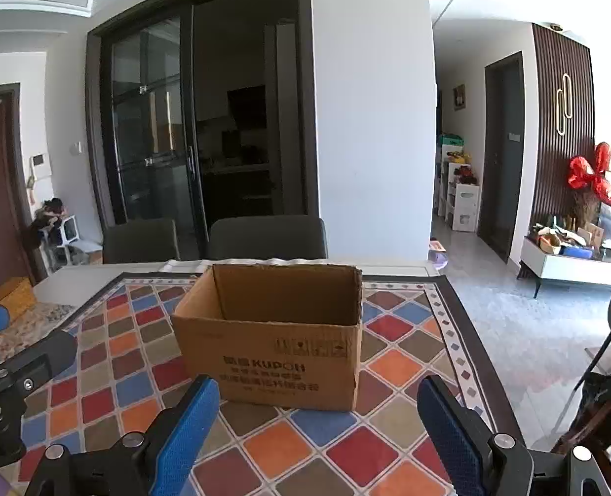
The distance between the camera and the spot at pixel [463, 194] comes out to 329 cm.
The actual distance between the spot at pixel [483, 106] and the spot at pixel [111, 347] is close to 388 cm.
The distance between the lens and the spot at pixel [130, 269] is 91 cm.
